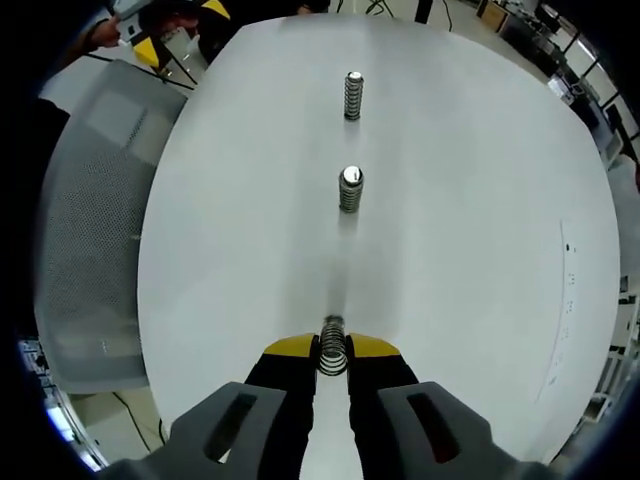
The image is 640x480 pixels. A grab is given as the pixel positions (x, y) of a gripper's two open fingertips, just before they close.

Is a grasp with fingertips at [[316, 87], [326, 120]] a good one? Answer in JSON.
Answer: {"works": false, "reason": "misses"}

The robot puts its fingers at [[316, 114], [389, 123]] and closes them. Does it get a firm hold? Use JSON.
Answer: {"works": false, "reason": "misses"}

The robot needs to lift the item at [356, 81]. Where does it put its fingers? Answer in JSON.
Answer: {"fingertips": [[330, 90], [377, 109]]}

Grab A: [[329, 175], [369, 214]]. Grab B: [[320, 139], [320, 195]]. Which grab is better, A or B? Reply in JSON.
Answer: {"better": "A", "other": "slips"}

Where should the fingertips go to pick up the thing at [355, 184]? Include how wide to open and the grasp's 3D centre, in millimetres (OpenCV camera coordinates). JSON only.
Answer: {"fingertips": [[323, 191], [375, 198]], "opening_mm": 38, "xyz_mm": [15, -36, 149]}

